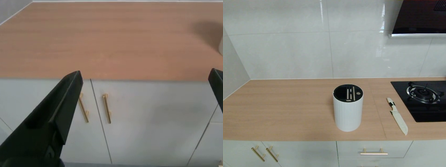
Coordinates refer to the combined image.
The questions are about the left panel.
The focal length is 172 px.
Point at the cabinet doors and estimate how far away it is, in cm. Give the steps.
Position in the image: (140, 123)
Edge pixels: (102, 122), (207, 124)
Size in the image = sqrt((207 - 102)^2 + (124 - 122)^2) = 105 px
True size ≈ 39.3 cm
Depth = focal length * true size / size in the image = 172 * 39.3 / 105 = 64.4 cm
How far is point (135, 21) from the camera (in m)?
0.70
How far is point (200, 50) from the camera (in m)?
0.55
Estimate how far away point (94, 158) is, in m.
0.95
